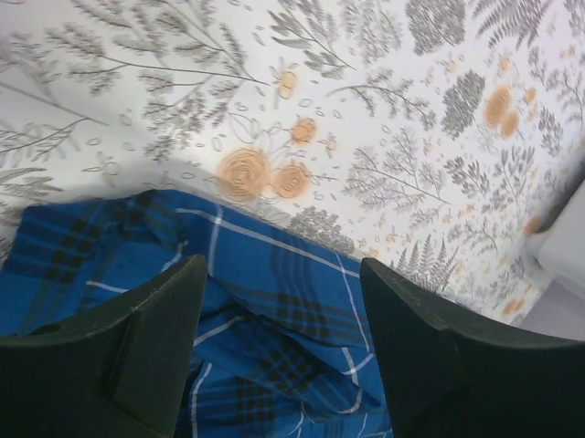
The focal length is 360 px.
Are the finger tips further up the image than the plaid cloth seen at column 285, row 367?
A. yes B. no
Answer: A
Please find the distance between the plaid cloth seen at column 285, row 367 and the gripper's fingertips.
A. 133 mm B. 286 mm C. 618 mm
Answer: A
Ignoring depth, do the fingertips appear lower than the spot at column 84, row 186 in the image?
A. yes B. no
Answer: A
